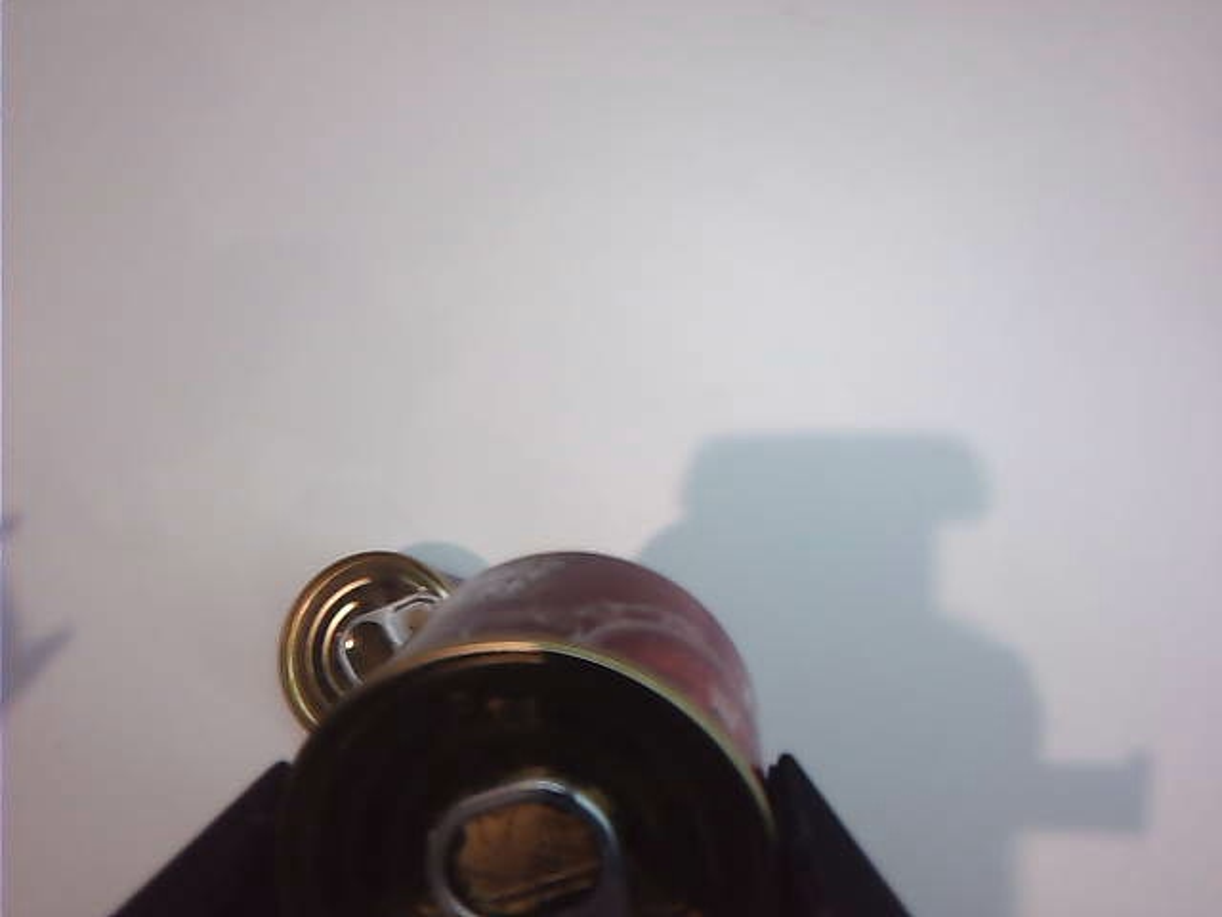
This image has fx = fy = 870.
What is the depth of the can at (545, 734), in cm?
9.2
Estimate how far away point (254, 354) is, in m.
0.310
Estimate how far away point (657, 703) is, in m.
0.086
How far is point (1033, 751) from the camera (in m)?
0.241
